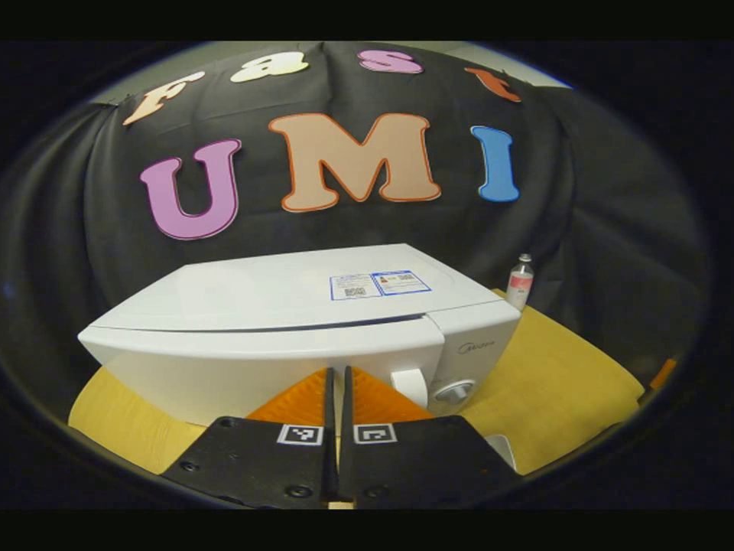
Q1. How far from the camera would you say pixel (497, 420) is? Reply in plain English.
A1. Seen from the camera, pixel (497, 420) lies at a depth of 27.0 centimeters.

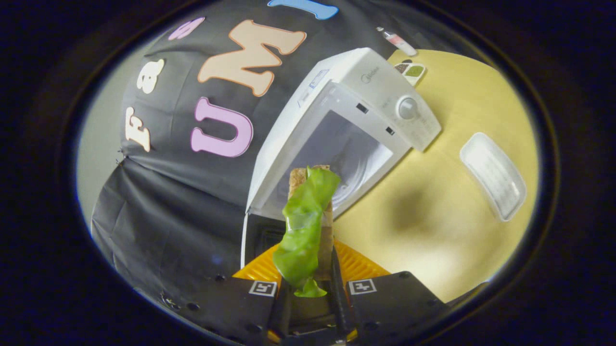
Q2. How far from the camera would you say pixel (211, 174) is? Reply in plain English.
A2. Seen from the camera, pixel (211, 174) lies at a depth of 68.7 centimeters.

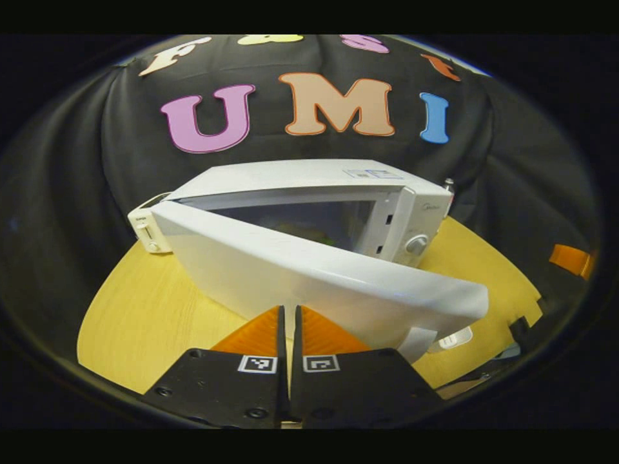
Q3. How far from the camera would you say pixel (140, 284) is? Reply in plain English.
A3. Seen from the camera, pixel (140, 284) lies at a depth of 35.9 centimeters.

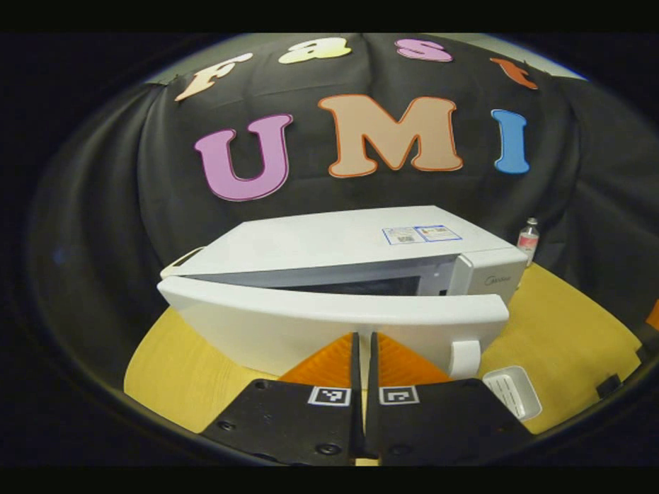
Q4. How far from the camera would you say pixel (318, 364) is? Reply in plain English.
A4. Seen from the camera, pixel (318, 364) lies at a depth of 10.1 centimeters.

